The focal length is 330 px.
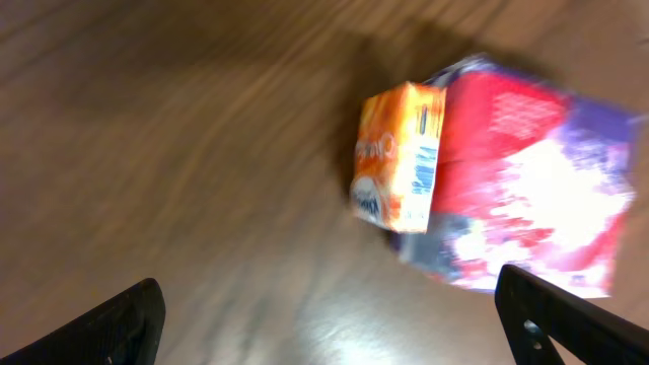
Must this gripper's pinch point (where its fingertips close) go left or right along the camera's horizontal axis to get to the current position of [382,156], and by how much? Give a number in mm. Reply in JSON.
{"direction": "right", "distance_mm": 33}

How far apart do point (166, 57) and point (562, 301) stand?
0.205 meters

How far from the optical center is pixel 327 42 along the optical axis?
8.19 inches

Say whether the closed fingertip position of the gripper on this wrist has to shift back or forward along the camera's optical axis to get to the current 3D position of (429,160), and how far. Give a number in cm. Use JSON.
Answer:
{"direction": "forward", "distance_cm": 7.3}

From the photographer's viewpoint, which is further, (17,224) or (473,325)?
(473,325)

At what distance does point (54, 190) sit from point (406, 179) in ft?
0.612

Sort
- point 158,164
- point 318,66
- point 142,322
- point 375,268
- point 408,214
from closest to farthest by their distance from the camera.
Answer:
point 142,322 < point 408,214 < point 158,164 < point 318,66 < point 375,268

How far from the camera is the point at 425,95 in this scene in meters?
0.164

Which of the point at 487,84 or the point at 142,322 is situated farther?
the point at 487,84

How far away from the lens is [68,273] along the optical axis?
0.591 ft

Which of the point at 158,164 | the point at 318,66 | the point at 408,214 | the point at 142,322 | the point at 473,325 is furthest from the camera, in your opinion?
the point at 473,325

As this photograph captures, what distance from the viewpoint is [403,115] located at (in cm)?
16.3

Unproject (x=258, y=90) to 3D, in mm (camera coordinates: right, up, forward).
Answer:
(-38, 55, 199)

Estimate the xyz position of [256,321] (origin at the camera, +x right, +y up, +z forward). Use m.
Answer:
(-0.042, -0.090, 0.210)

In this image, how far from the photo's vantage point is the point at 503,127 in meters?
0.176

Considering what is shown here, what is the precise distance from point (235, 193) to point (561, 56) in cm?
27.1

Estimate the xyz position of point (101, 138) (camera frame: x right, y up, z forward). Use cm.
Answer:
(-12.1, 2.3, 17.9)

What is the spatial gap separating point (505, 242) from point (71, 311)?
9.64 inches

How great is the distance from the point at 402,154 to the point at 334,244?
85 mm

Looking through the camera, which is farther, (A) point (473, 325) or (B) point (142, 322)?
(A) point (473, 325)

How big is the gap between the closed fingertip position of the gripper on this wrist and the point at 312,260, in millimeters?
123

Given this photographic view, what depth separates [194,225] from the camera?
0.195m

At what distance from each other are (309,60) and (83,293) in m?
0.189

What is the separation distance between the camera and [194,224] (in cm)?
19.5

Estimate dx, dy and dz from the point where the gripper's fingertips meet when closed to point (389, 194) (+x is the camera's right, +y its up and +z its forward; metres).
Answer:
(0.035, 0.028, 0.073)

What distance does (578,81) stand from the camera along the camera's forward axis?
265mm

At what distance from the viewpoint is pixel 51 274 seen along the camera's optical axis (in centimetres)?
17.8
